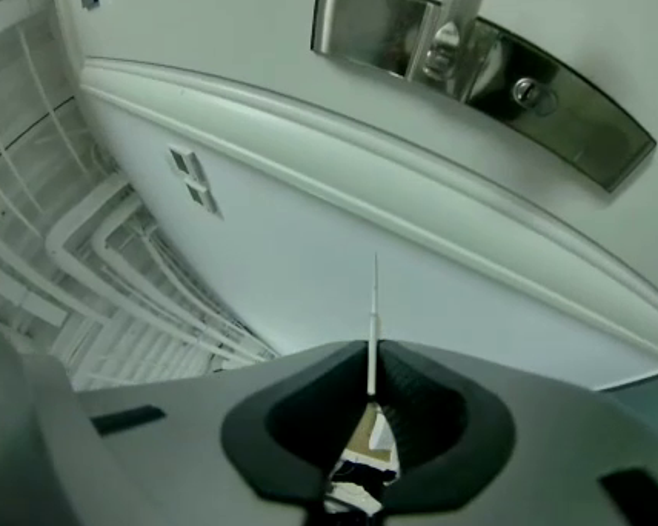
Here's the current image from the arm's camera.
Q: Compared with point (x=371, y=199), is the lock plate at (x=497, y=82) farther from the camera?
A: No
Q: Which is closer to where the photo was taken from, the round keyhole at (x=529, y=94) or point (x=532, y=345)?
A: Between the round keyhole at (x=529, y=94) and point (x=532, y=345), the lens is nearest to the round keyhole at (x=529, y=94).
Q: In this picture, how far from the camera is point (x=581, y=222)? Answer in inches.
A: The estimated depth of point (x=581, y=222) from the camera is 6.2 in.
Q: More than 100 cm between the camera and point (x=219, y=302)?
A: Yes
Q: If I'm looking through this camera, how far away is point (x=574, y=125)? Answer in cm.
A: The estimated depth of point (x=574, y=125) from the camera is 9.9 cm.
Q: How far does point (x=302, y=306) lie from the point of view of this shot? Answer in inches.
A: Measured from the camera, point (x=302, y=306) is 38.5 in away.
